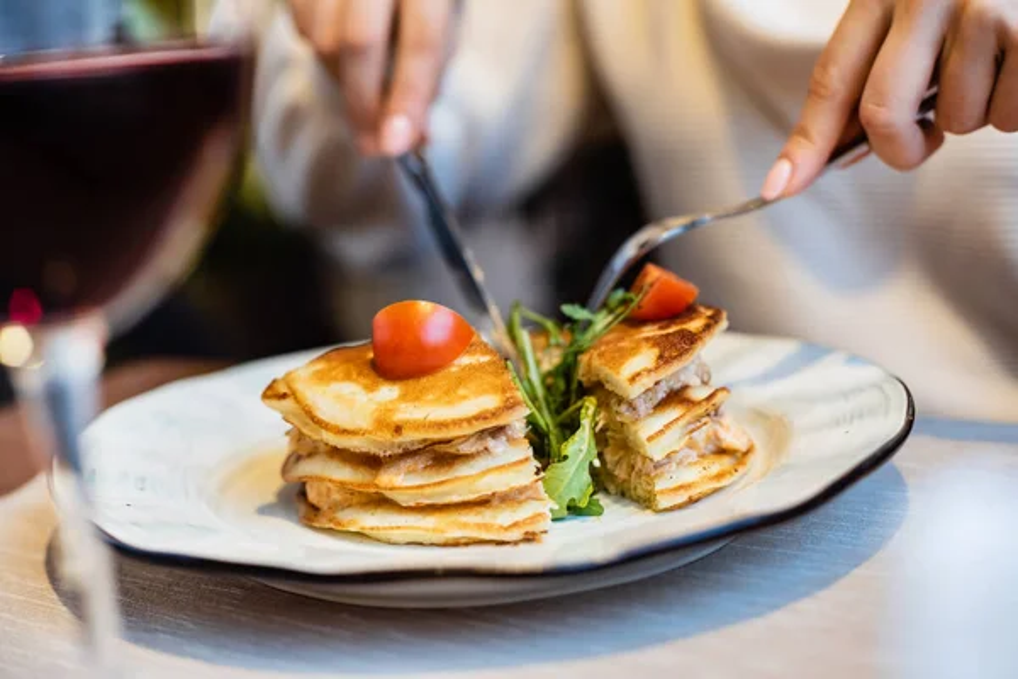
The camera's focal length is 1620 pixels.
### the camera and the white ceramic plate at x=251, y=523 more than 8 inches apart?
yep

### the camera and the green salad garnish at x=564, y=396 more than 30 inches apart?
nope

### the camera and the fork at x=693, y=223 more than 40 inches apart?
nope

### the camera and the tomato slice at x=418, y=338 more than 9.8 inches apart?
yep

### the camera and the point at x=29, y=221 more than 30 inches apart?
nope

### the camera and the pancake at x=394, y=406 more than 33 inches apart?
nope

